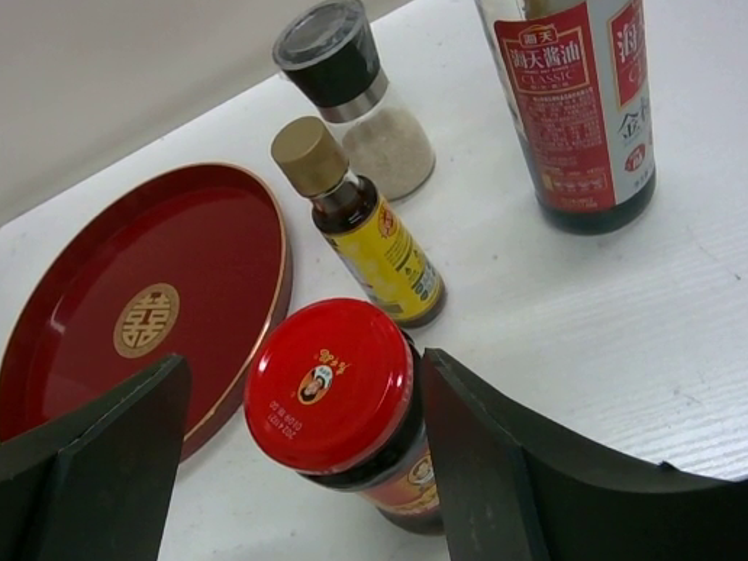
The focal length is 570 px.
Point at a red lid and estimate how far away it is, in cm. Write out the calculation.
Pixel: (331, 379)
Edges: (280, 461), (380, 310)
Size in the image = sqrt((380 - 280)**2 + (461 - 310)**2) = 181 px
Actual size ~ 6.3 cm
Depth = focal length * actual size / size in the image = 570 * 6.3 / 181 = 19.8 cm
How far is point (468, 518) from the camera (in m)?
0.103
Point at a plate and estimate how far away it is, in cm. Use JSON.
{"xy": [180, 270], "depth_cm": 49.6}
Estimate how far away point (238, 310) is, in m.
0.433
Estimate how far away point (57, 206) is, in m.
0.685
